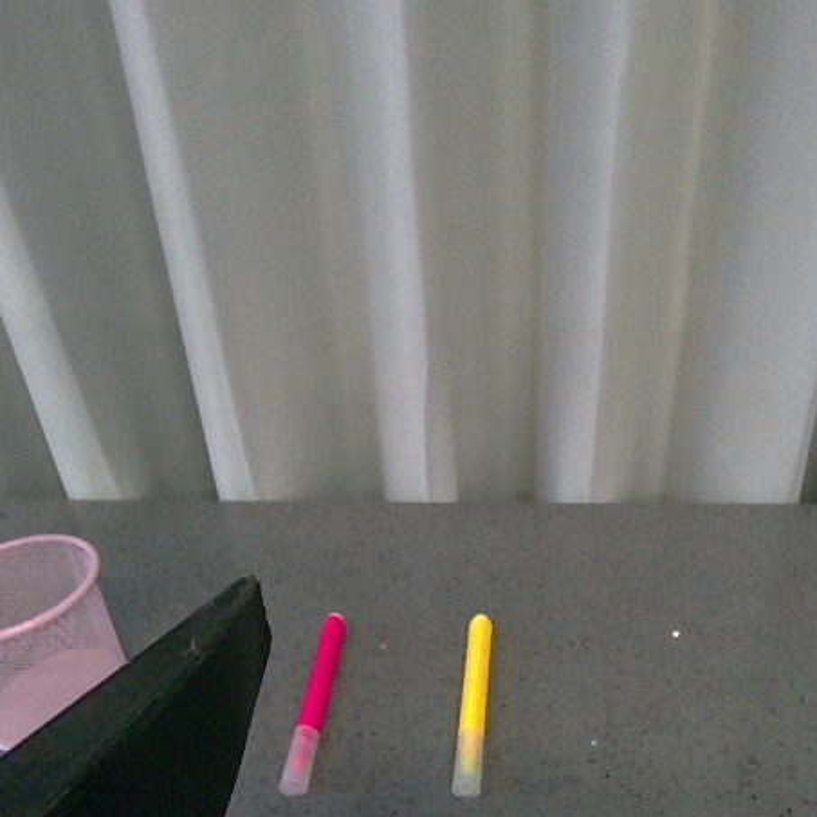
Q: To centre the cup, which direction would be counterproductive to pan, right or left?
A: right
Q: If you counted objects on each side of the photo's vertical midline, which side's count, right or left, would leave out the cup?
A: right
